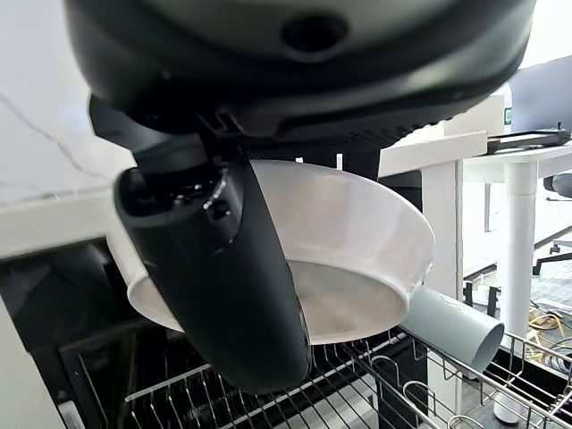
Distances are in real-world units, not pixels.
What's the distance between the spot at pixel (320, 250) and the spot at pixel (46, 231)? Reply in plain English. Straight-line distance, the spot at pixel (320, 250) to the spot at pixel (46, 231): 0.247 metres.
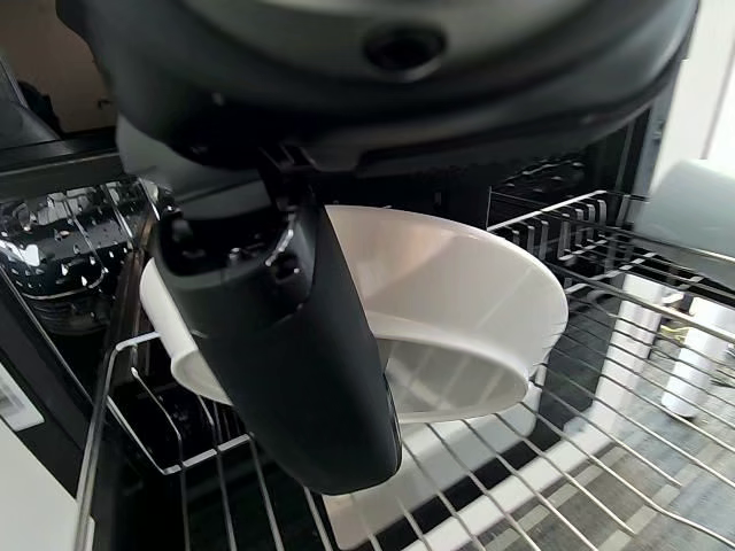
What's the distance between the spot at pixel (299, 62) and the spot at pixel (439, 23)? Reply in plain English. Straight-line distance, the spot at pixel (299, 62) to the spot at pixel (439, 23): 0.017 metres.
